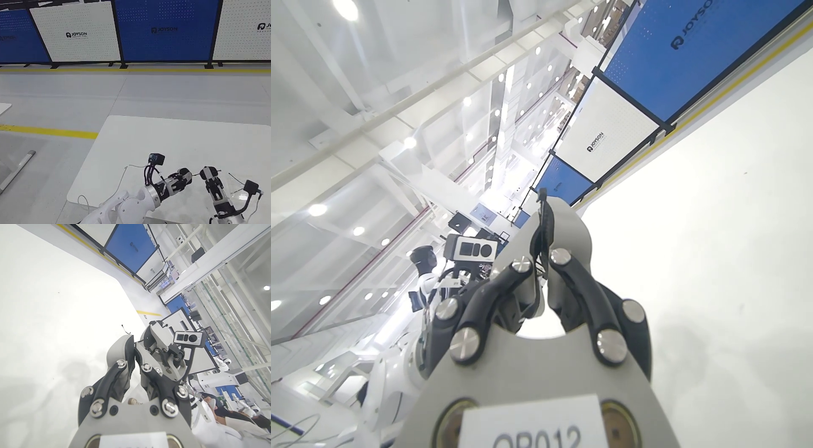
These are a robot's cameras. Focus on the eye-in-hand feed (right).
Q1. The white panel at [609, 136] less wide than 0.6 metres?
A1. nope

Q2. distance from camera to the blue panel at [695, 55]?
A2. about 1.69 metres

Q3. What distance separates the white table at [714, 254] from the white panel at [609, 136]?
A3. about 2.73 metres

